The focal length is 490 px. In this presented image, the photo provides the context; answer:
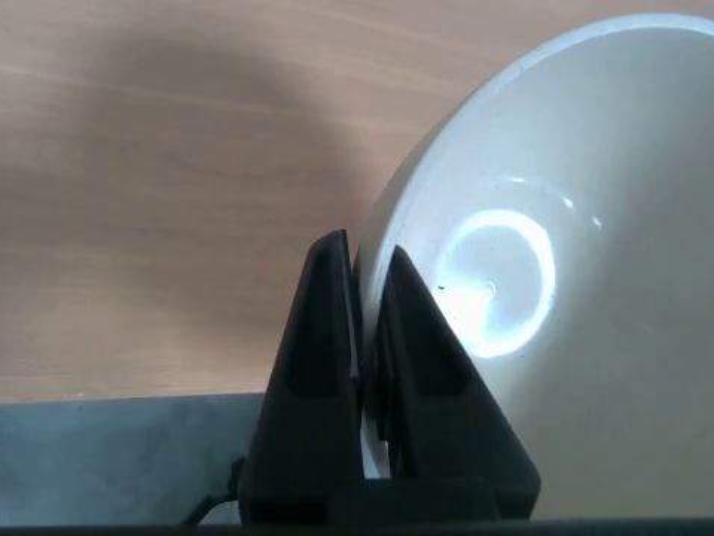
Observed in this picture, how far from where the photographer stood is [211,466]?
0.893m

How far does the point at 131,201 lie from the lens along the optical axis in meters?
0.200

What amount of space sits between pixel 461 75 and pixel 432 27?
3.6 cm

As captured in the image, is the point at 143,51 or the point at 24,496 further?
the point at 24,496

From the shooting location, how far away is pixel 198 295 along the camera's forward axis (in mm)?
199

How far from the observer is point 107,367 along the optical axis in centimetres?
17.6

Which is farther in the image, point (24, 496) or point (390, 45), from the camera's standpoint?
point (24, 496)

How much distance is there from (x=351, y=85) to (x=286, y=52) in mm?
39

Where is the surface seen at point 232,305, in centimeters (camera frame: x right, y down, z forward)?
(-5.3, 1.6, 20.3)

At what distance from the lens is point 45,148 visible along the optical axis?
0.630 ft

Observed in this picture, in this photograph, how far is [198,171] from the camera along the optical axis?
0.708 ft

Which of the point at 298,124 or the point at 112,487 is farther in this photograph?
the point at 112,487

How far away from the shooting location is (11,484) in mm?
754

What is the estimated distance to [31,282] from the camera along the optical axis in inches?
6.88

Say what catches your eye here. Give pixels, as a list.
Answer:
- bowl (592, 283)

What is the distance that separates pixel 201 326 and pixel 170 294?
19 millimetres

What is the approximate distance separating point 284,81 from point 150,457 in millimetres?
821

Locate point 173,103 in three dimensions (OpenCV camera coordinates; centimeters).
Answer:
(-8.6, -7.7, 22.2)
